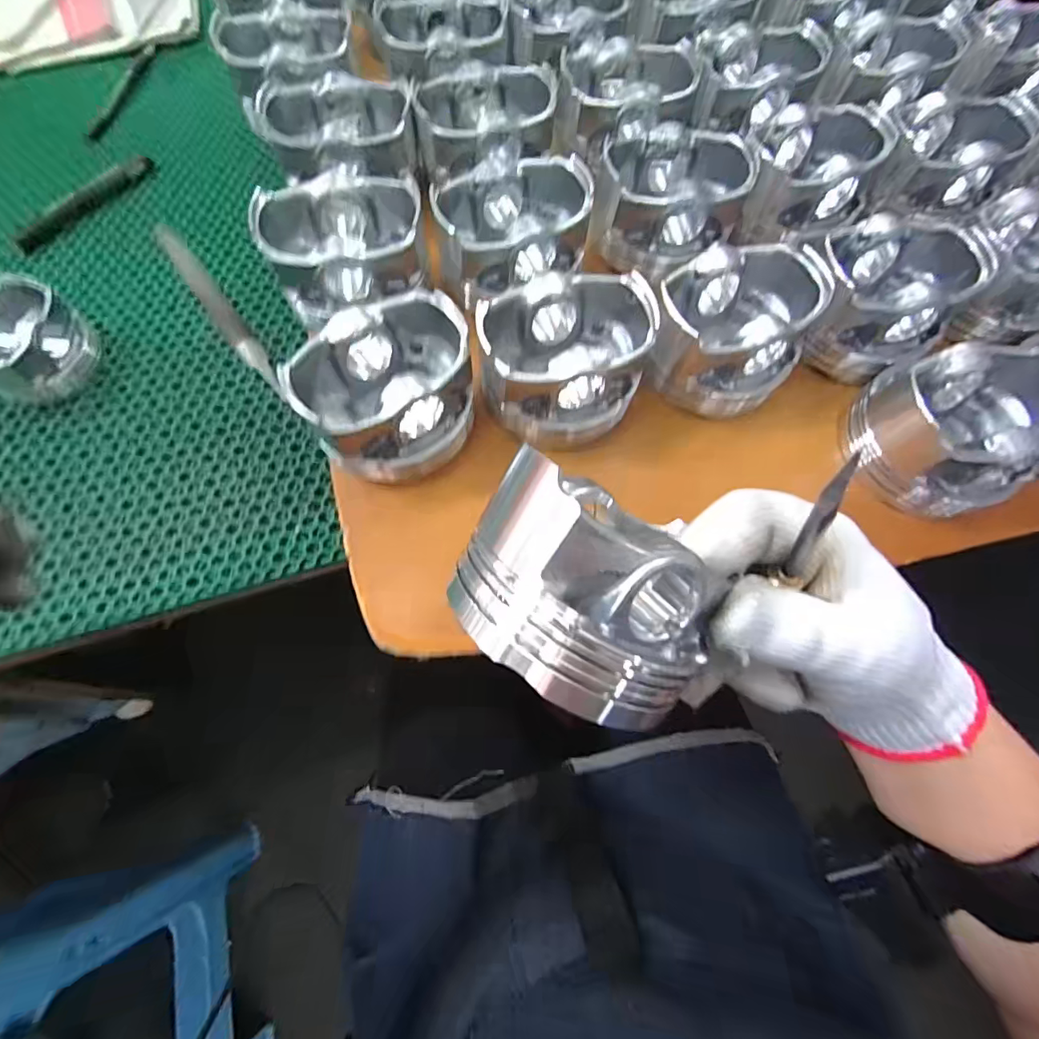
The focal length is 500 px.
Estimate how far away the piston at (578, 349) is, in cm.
24.7
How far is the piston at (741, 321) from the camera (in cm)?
25.9
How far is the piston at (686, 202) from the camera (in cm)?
28.3
